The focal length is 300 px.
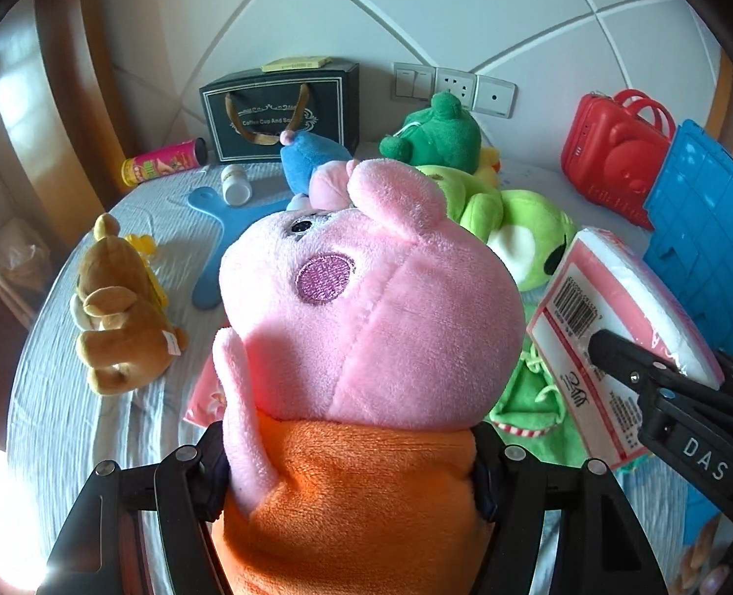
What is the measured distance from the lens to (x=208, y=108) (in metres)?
0.429

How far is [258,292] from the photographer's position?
0.297ft

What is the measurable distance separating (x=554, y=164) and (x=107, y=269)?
85.2 centimetres

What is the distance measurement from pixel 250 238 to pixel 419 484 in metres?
0.096

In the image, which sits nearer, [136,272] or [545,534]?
[545,534]

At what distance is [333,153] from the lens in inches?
14.33

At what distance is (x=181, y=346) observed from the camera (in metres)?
0.279

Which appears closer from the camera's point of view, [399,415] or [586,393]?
[399,415]

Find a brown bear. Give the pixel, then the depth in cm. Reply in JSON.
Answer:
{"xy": [116, 305], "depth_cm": 20.3}

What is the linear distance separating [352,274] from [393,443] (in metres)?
0.046

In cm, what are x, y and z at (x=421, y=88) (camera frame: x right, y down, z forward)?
(11.4, -41.7, 49.1)

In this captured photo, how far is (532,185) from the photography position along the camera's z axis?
0.520 meters

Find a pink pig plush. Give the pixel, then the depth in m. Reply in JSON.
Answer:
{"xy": [367, 311], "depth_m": 0.077}

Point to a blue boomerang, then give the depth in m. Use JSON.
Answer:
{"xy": [224, 232], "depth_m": 0.384}

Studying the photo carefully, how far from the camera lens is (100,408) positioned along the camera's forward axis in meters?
0.230

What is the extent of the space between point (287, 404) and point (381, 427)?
26 millimetres

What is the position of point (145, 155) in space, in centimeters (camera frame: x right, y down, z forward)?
(-48.5, -32.7, 48.4)

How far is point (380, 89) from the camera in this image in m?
0.505

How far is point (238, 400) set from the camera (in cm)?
7.0
